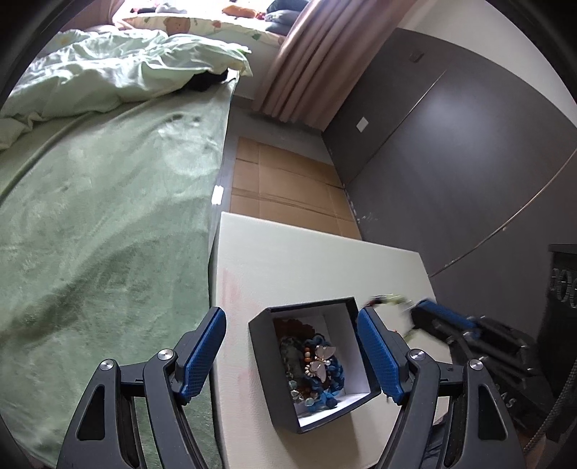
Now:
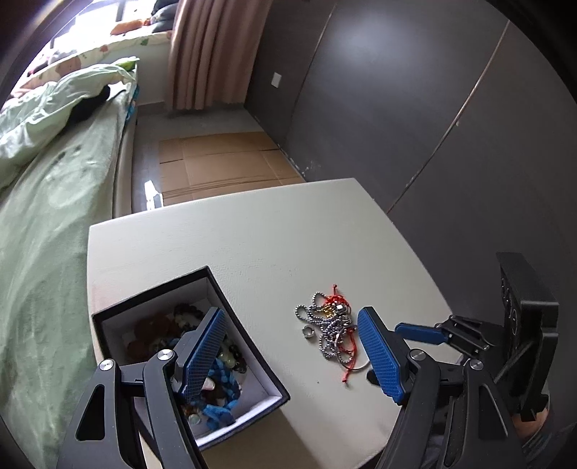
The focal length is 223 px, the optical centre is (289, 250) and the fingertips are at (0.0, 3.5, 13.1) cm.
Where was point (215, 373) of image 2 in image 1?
[335, 369]
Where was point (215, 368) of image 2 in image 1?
[335, 365]
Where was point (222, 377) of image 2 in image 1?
[338, 372]
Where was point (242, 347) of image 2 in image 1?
[351, 356]
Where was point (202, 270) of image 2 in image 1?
[348, 298]
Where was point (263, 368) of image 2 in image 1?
[366, 372]
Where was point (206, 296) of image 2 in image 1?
[323, 314]
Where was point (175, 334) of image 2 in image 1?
[306, 336]
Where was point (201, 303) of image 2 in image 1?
[311, 318]
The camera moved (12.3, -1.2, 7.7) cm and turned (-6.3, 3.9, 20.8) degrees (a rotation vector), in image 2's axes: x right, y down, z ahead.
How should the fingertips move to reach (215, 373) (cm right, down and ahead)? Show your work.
Match in image 1: (335, 369)
Lens distortion: too large to triangulate
Estimated depth ≈ 13.9 cm
Right of the camera ≈ -5.4 cm
Down from the camera ≈ 9.1 cm
From the fingertips = (right, down, depth) − fingertips = (-5.4, 9.1, 13.9) − (0.0, 3.5, 13.1) = (-5.4, 5.6, 0.8) cm
Is that point where the fingertips would close? no
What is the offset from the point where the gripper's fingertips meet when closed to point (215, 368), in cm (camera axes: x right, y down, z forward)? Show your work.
Match in image 1: (335, 365)
Lens distortion: too large to triangulate
Estimated depth ≈ 14.1 cm
Right of the camera ≈ -5.5 cm
Down from the camera ≈ 8.7 cm
From the fingertips = (right, down, depth) − fingertips = (-5.5, 8.7, 14.1) − (0.0, 3.5, 13.1) = (-5.5, 5.2, 1.0) cm
Is that point where the fingertips would close? no
